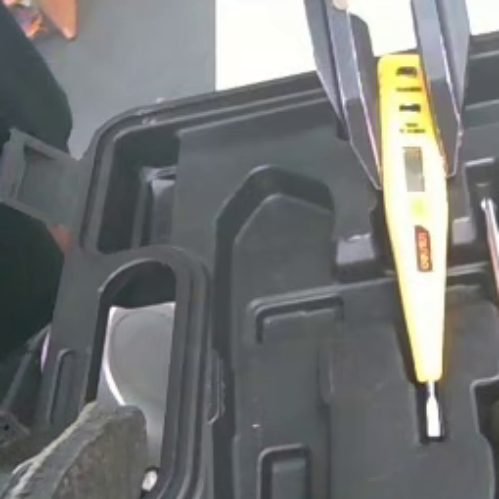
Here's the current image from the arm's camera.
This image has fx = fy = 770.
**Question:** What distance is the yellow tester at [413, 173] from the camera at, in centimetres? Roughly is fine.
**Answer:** Estimated at 22 centimetres.

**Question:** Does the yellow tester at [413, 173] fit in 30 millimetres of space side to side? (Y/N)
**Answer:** Y.

